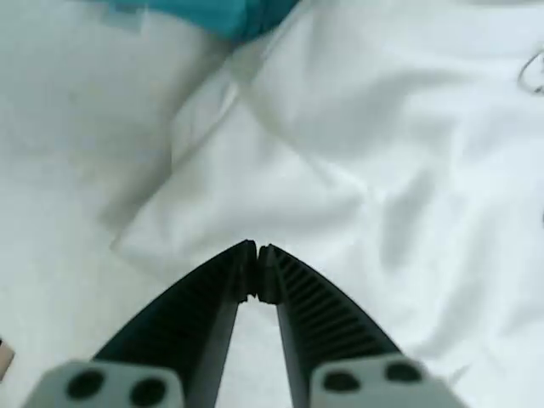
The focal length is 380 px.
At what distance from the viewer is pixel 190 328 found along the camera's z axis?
9.3 centimetres

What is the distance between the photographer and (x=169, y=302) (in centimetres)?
10.2

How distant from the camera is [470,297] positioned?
18.3cm

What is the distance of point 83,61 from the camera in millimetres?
142

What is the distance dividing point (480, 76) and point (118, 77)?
5.42 inches

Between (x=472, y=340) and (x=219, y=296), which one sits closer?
(x=219, y=296)

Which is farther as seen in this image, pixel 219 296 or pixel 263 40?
pixel 263 40

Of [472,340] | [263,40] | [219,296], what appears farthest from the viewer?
[472,340]

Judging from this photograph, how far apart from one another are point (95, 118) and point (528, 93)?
17.0 centimetres

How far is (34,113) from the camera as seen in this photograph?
147 millimetres

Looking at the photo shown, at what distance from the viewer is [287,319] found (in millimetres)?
100

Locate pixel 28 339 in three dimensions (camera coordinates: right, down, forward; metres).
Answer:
(-0.121, 0.065, 0.185)

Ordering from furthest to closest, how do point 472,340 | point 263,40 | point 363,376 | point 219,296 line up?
point 472,340
point 263,40
point 219,296
point 363,376

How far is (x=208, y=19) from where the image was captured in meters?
0.13

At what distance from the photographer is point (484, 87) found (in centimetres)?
15.0

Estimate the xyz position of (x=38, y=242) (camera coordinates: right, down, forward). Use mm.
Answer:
(-104, 17, 167)

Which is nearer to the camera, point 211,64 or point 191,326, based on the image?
point 191,326

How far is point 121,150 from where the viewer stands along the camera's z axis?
15.3cm

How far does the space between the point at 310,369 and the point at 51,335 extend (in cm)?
15.7

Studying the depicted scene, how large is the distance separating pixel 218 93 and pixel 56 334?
14.0 cm

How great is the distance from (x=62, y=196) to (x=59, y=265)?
0.03m

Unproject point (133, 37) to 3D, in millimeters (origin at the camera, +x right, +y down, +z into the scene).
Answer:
(-53, -60, 139)

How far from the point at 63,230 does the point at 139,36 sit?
87 millimetres
